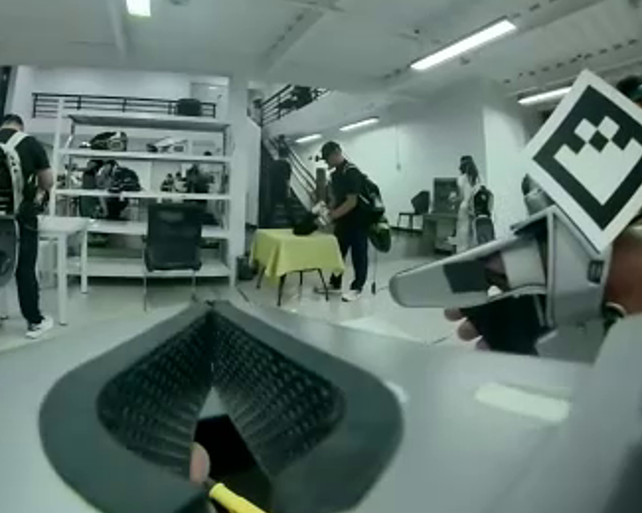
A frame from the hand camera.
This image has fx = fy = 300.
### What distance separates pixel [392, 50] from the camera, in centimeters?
About 343 cm from the camera.

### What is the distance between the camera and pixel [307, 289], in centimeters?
356 cm, roughly.

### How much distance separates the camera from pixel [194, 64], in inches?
Looks like 118 in.

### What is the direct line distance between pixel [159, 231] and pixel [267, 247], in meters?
Around 1.10 m, point to point.

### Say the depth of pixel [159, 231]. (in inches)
Roughly 89 in from the viewpoint.

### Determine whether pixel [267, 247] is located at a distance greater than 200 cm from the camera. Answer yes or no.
yes

